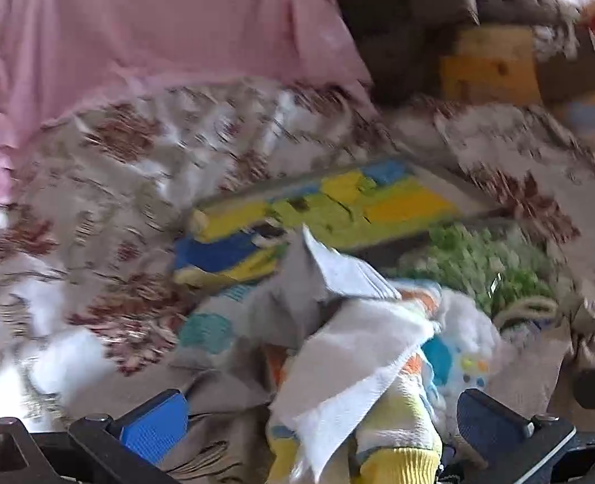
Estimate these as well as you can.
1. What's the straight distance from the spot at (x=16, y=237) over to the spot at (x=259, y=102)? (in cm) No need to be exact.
~49 cm
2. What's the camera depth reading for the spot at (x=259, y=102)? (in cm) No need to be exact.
~76 cm
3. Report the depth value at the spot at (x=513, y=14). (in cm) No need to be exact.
~74 cm
